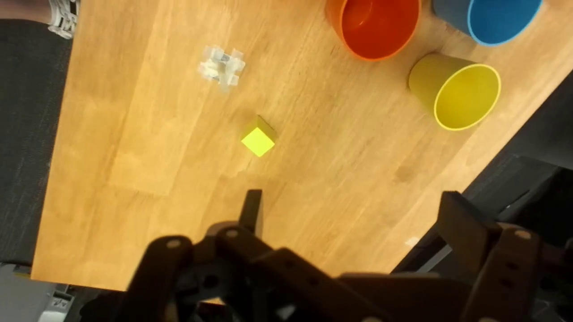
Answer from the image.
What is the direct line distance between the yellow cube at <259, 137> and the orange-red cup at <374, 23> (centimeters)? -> 18.1
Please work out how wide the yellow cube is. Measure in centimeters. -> 3.9
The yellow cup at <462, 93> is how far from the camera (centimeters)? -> 40.4
